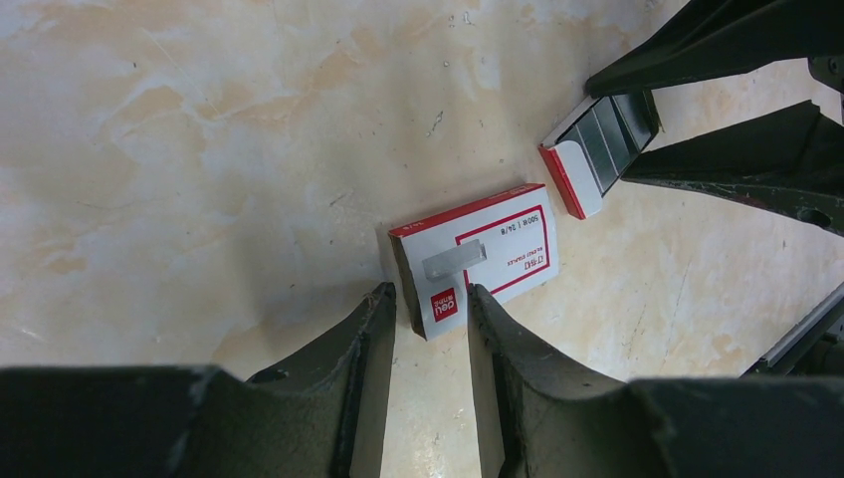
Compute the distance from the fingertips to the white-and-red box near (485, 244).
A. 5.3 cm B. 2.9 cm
B
